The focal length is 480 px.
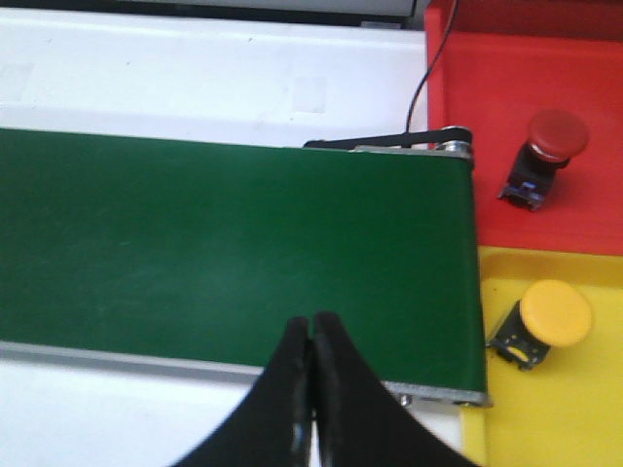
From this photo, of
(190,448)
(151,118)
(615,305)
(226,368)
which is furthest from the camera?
(151,118)

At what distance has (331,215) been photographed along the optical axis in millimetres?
301

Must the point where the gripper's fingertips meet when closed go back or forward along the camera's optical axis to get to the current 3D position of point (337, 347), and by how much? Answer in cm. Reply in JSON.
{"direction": "back", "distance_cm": 2.0}

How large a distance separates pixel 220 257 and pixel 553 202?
261 mm

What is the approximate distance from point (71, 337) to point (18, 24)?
0.375m

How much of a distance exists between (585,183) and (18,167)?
0.419 meters

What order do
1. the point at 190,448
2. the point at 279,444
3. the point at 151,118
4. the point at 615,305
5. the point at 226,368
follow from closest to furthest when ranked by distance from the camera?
the point at 279,444 < the point at 226,368 < the point at 190,448 < the point at 615,305 < the point at 151,118

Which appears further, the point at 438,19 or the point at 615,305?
the point at 438,19

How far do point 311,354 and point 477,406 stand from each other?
0.679 feet

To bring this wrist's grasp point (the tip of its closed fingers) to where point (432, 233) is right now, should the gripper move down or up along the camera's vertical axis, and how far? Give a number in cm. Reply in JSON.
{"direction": "up", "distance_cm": 2.5}

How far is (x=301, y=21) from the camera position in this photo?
48.0 centimetres

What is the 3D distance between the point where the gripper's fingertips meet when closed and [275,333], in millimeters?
159

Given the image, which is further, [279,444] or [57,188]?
[57,188]

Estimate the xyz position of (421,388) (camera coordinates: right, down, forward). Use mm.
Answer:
(60, 88, 255)

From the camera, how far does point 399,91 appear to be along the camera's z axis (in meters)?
0.435

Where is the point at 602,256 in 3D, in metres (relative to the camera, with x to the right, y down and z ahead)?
(0.197, 0.023, 0.324)

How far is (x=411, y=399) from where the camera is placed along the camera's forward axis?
262 millimetres

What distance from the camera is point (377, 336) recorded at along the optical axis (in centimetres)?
26.8

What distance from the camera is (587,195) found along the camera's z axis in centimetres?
37.9

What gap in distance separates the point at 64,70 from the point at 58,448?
331 millimetres

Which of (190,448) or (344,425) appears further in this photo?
(190,448)

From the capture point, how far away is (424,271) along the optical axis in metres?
0.283

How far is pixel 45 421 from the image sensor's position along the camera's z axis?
1.057 ft

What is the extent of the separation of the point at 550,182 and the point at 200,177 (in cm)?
24.3

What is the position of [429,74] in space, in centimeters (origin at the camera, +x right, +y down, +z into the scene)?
(10.1, -12.4, 40.3)

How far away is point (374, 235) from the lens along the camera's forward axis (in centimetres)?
29.4

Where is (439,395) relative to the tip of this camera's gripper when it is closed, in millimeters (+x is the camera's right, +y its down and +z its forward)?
(66, 60, 139)
